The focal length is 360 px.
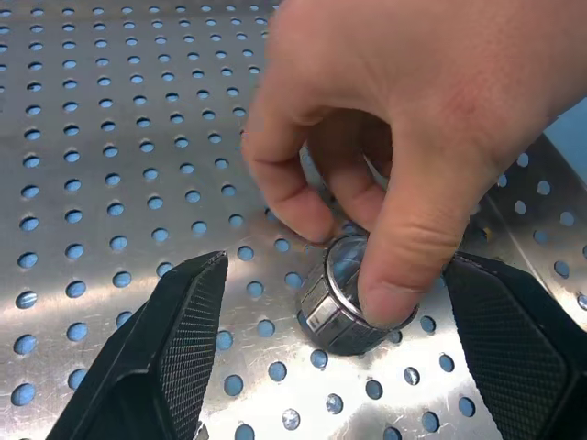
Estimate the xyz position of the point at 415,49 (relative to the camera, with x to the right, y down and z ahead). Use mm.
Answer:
(25, -34, 73)

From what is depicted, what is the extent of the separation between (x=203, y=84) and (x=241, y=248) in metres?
0.106

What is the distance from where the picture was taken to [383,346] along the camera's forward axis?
0.146 metres

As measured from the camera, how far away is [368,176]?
157 millimetres

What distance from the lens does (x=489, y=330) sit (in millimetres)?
77

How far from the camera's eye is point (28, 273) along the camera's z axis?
5.49 inches

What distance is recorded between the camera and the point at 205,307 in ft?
0.277

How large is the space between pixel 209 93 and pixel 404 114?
151 millimetres

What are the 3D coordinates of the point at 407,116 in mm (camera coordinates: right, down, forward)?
(26, -22, 80)

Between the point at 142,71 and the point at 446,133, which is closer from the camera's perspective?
the point at 446,133

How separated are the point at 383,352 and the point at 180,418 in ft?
0.323

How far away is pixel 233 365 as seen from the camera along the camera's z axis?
0.440 ft

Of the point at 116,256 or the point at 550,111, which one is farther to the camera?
the point at 116,256

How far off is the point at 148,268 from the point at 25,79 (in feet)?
0.441

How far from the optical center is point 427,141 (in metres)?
0.079

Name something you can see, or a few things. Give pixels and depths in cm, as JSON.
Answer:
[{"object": "roller", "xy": [341, 303], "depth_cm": 12.1}]

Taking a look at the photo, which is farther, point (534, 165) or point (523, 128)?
point (534, 165)

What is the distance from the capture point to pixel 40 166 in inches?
6.49
